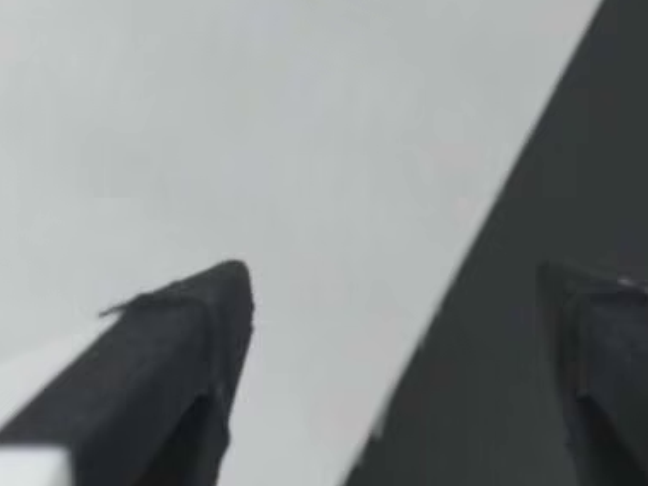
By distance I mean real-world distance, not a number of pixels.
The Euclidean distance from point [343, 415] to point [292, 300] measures 0.03 meters.
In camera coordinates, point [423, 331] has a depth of 0.30 meters.
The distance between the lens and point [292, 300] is 0.30 meters.
